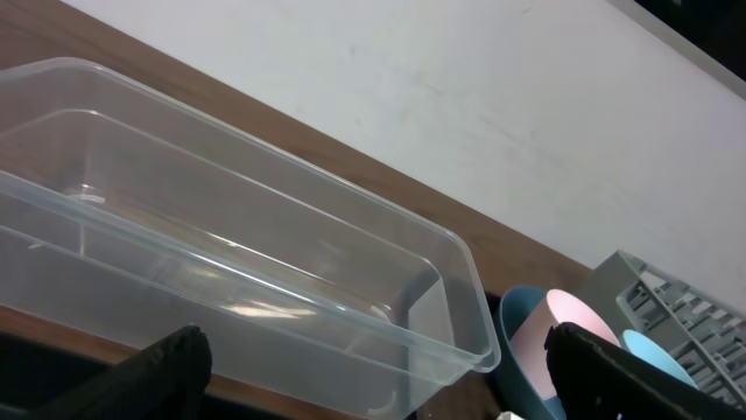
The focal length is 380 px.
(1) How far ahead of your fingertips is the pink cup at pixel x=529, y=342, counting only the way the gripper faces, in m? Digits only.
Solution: 0.176
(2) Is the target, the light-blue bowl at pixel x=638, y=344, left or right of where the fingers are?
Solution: right
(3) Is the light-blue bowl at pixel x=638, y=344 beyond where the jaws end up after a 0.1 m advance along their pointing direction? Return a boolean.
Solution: True
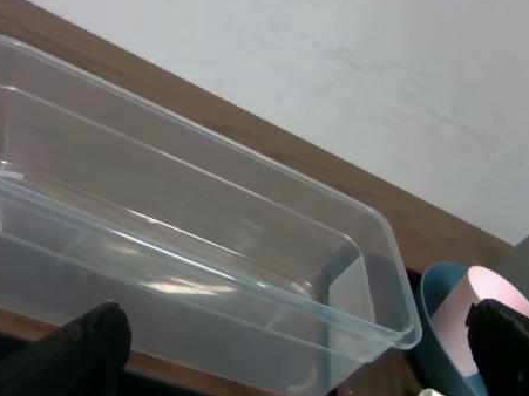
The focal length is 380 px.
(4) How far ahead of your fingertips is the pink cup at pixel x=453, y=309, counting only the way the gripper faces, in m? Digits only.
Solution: 0.179
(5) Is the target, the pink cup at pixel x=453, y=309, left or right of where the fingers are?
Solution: right
